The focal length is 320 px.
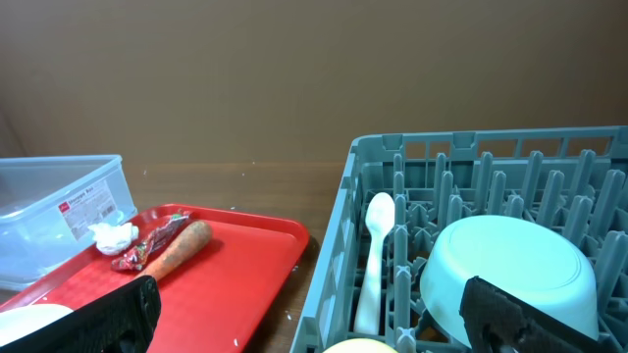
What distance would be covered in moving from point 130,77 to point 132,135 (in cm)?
13.8

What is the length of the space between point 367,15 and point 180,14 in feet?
1.140

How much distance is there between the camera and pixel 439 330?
23.5cm

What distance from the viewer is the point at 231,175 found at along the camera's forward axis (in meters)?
0.646

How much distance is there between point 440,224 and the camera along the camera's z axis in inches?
15.22

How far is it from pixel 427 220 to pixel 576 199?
5.89 inches

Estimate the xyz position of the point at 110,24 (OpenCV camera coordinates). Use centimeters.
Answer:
(-40.3, -30.4, 63.3)

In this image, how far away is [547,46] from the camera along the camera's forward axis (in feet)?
1.579

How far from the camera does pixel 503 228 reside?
0.246 meters

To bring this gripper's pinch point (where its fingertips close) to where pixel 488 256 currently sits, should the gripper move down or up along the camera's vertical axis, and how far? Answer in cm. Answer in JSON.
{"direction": "down", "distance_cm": 2.2}

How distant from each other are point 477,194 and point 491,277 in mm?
227

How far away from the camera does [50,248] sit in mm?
399

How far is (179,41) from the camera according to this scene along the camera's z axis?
61.5 centimetres

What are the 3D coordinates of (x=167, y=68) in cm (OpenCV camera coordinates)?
(-29.3, -21.9, 64.6)

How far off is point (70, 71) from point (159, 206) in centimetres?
44.7

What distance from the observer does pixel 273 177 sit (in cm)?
60.8

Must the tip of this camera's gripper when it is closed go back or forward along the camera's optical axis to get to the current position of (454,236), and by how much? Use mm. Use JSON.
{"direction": "forward", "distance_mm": 153}

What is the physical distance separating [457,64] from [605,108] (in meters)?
0.238

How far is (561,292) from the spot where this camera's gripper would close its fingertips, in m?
0.184

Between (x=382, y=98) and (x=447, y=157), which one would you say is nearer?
(x=447, y=157)

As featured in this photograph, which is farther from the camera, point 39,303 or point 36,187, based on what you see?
point 36,187

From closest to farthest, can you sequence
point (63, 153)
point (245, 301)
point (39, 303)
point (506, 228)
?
point (506, 228) → point (245, 301) → point (39, 303) → point (63, 153)

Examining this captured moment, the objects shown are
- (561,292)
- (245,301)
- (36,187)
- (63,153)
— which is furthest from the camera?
(63,153)

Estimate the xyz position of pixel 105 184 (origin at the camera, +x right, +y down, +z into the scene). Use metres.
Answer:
(-0.305, 0.014, 0.468)

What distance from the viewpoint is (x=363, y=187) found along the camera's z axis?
451 mm

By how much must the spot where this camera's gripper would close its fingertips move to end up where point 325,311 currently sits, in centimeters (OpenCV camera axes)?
(1.0, 5.9, 12.4)
